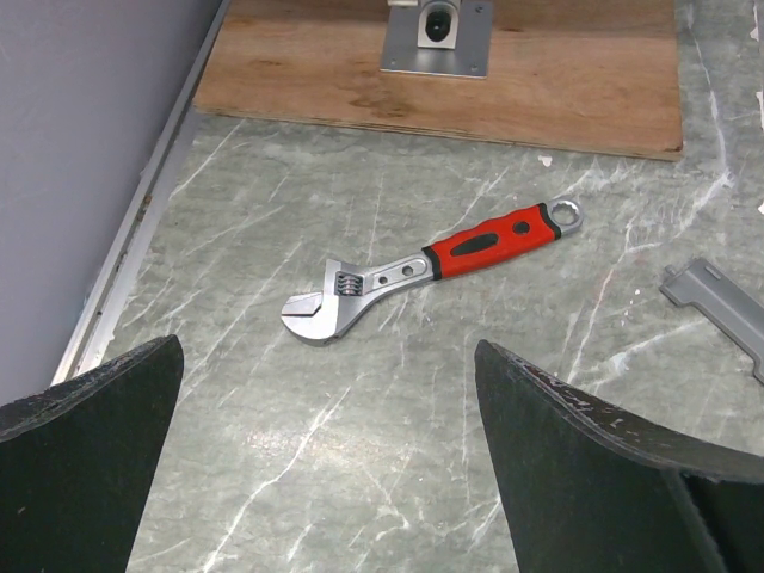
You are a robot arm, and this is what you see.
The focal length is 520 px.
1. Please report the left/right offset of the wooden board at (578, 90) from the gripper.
21.1 centimeters to the right.
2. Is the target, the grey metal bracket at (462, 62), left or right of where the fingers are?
Right.
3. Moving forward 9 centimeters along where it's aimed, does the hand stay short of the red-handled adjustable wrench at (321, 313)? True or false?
True.
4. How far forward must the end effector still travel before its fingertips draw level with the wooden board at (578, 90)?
35.2 centimeters.
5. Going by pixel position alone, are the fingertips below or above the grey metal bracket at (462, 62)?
Below.
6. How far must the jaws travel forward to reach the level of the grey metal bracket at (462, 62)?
38.9 centimeters.
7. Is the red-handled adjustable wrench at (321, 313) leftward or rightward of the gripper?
Left.
